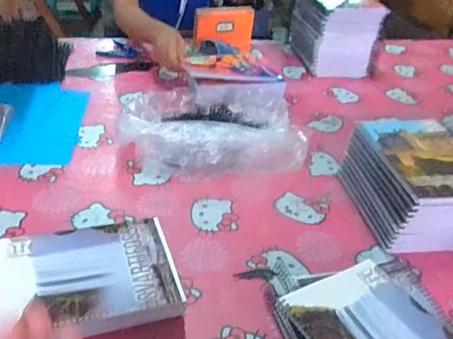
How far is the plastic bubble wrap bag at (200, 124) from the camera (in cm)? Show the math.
Edges: (118, 136), (299, 129)
Physical size ≈ 33.8 cm
Size in the image = √((299 - 118)² + (136 - 129)²) = 181 px
Focal length ≈ 460 px
Depth = focal length × physical size / size in the image = 460 × 33.8 / 181 = 85.9 cm
